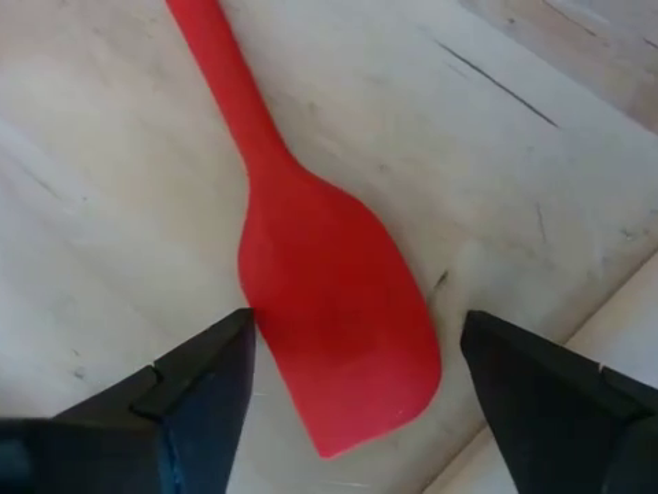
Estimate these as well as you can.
### How far apart are the jaw tips and the red spatula @ (329,287)? Report lengths in centimeters.
approx. 1.4 cm

